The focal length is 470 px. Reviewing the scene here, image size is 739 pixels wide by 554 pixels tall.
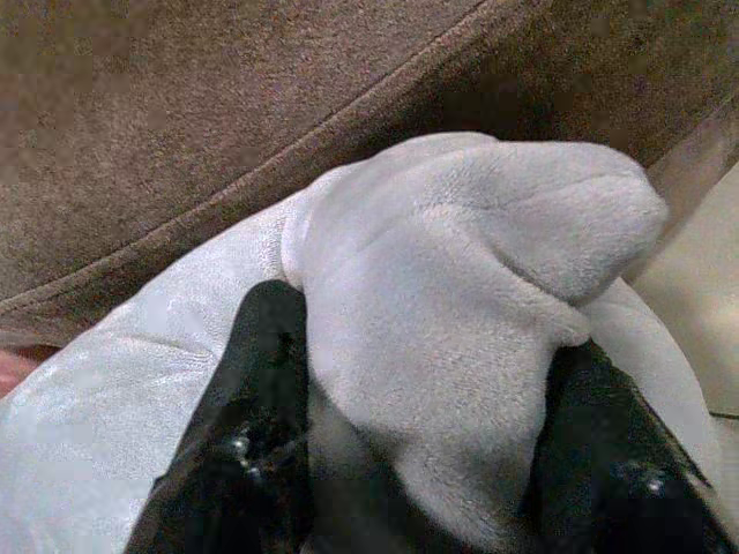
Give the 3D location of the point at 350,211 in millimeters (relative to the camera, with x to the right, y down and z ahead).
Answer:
(-3, -11, 82)

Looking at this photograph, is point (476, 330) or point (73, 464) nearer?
point (476, 330)

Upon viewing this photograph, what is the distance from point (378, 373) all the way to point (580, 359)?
0.029 m

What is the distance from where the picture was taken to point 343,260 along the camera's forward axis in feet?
0.247

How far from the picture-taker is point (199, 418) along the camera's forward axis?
0.064 metres

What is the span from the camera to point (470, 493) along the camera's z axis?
0.206ft

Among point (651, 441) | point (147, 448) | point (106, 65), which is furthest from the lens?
point (106, 65)

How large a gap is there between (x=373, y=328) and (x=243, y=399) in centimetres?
2.0

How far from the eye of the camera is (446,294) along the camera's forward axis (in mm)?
64

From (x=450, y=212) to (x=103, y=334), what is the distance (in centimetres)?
10.4

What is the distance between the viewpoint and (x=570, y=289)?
0.215 feet

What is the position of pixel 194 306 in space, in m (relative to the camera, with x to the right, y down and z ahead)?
(-0.043, 0.008, 0.114)

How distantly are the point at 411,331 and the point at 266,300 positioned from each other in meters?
0.030

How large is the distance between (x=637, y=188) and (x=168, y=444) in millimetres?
91

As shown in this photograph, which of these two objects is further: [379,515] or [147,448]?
[147,448]

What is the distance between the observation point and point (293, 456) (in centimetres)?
6.3

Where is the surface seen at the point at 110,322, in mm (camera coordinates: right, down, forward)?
(-72, 14, 129)

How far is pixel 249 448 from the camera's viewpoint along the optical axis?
6.0 cm

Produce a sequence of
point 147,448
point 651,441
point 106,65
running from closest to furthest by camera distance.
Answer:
point 651,441
point 147,448
point 106,65

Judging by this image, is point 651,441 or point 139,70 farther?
point 139,70

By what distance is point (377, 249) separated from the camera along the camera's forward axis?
0.231 feet

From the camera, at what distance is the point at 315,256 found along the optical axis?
8.9cm

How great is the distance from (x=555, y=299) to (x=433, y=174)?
0.083 feet
